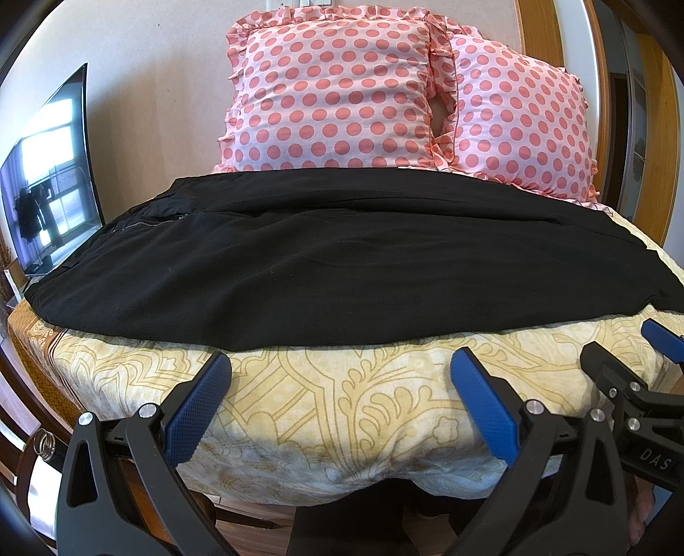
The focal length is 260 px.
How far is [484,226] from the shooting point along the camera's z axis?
0.796ft

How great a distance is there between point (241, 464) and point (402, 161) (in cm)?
49.6

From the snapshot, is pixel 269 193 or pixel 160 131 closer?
pixel 269 193

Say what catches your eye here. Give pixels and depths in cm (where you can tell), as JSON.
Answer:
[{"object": "screen", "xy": [47, 180]}, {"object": "bed", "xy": [342, 411], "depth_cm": 9.6}, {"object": "black pants", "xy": [342, 265], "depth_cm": 18.2}]

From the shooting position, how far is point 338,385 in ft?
0.352

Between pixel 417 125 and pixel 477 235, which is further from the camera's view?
pixel 417 125

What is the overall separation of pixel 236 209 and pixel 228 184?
18.0 centimetres

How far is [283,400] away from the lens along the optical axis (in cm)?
10.0

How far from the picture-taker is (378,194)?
0.911ft

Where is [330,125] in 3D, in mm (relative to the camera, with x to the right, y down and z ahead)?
(-22, -286, 433)

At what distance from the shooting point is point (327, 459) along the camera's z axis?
0.087m

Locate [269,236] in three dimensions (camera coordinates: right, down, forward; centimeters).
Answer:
(-5.9, -3.4, 20.8)

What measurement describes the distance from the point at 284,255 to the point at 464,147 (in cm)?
46.5

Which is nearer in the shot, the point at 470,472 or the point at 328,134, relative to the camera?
the point at 470,472

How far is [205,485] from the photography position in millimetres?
103

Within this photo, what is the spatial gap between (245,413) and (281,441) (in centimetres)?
1.9

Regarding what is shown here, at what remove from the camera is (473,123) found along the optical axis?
0.423 metres

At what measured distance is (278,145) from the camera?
1.483 feet
